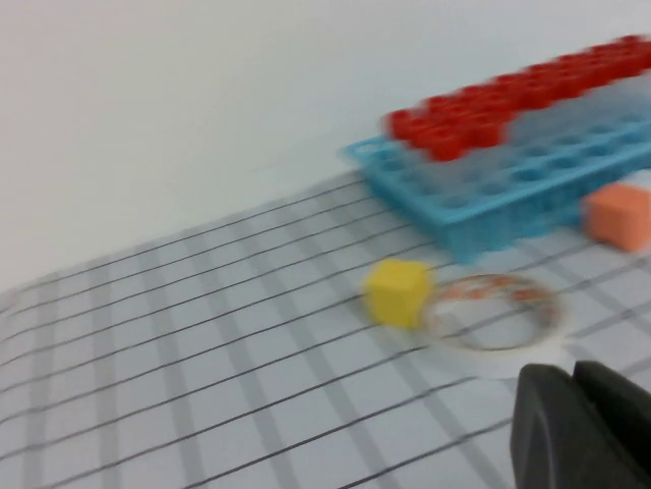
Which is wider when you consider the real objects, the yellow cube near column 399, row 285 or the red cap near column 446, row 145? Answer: yellow cube
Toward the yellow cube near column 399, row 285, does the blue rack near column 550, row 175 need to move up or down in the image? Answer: down
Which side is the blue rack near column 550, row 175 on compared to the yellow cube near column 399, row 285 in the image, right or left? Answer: right
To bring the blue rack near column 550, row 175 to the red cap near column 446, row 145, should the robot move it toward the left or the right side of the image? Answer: left
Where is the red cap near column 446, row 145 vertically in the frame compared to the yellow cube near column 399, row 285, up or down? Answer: up
